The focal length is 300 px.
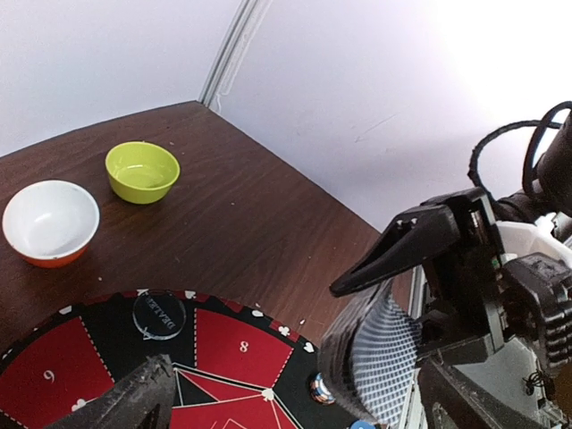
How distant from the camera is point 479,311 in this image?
0.151 meters

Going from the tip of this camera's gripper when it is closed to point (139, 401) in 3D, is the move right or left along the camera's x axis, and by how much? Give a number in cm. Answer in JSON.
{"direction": "left", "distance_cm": 4.6}

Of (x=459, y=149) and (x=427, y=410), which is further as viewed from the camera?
(x=459, y=149)

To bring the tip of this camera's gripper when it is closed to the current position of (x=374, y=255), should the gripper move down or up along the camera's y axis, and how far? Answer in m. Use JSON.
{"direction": "up", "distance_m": 0.032}

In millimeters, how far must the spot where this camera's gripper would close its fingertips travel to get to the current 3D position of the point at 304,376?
285

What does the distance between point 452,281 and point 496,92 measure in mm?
570

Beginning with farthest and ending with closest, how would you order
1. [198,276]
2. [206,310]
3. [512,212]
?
1. [198,276]
2. [206,310]
3. [512,212]

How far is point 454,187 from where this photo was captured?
63.7 cm

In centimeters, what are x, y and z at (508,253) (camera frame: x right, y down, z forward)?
(12.2, 1.7, 14.2)

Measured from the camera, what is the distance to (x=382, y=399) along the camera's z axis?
0.380ft

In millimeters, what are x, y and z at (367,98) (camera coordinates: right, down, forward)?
(167, -286, 636)

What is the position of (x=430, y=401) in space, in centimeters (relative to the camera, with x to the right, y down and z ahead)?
(4.5, 6.0, 8.2)

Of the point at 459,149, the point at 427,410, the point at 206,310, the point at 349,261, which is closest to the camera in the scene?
the point at 427,410

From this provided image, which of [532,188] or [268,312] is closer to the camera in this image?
[532,188]

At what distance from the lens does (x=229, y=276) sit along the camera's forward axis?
1.323 feet

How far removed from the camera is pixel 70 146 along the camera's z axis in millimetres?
403

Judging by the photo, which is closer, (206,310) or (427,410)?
(427,410)

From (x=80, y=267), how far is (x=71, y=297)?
1.64 inches

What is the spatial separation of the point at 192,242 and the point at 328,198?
0.370m

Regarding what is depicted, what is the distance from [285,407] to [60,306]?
0.277 metres

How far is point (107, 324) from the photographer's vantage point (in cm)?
26.7

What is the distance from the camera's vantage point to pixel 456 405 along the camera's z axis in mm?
66

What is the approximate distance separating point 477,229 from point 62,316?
375mm

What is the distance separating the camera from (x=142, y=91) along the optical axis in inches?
21.33

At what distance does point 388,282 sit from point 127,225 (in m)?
0.354

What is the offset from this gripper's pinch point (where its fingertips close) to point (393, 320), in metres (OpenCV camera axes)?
(0.056, 0.003, 0.067)

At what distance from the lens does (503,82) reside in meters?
0.493
